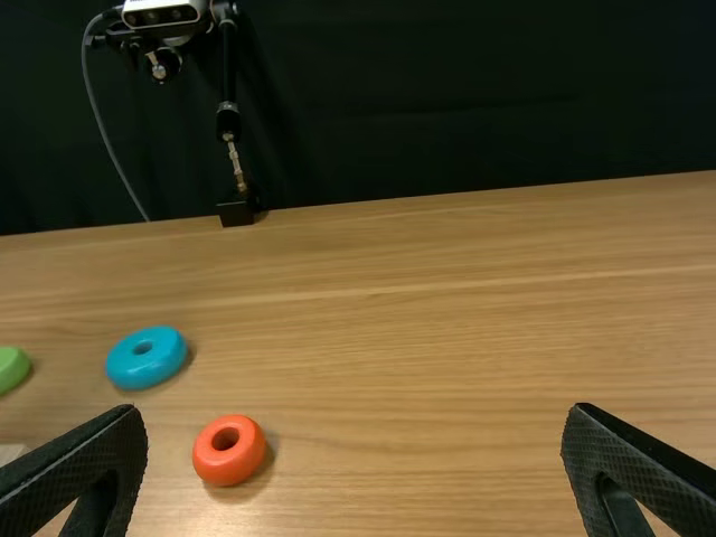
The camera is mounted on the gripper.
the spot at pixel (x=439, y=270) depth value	441 mm
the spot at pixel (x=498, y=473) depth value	245 mm
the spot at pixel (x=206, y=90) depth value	661 mm
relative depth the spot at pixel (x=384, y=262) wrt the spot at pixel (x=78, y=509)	386 mm
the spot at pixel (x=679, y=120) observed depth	624 mm
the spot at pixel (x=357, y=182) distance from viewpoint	738 mm
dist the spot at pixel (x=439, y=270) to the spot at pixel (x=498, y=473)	228 mm
